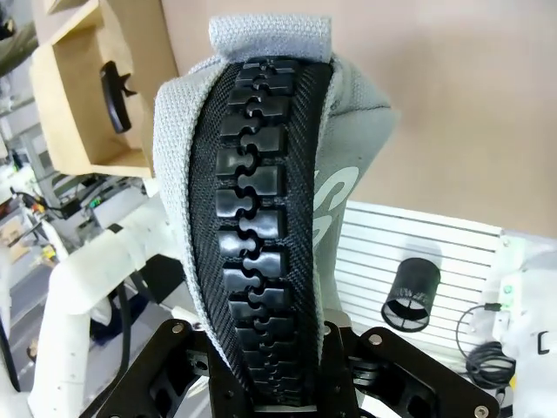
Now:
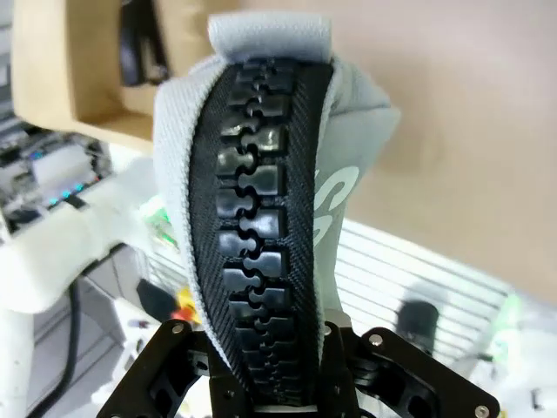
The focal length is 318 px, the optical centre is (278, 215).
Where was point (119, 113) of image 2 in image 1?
[123, 152]
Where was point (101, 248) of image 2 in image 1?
[139, 261]
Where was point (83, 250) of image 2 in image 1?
[124, 263]
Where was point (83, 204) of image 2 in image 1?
[121, 229]
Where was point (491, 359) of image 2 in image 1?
[499, 307]
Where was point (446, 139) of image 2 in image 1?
hidden
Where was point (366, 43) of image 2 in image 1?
hidden
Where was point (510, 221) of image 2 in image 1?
[415, 155]
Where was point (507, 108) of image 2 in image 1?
[363, 56]
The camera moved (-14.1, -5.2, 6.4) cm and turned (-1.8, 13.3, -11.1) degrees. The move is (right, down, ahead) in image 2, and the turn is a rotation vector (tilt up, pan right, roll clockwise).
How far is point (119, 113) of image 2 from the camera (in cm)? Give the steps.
Same point in image 1: (123, 152)
Lens distortion: too large to triangulate
Depth ~ 36.3 cm
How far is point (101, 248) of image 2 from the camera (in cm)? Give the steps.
Same point in image 1: (139, 261)
Lens distortion: too large to triangulate
Depth ~ 49.1 cm
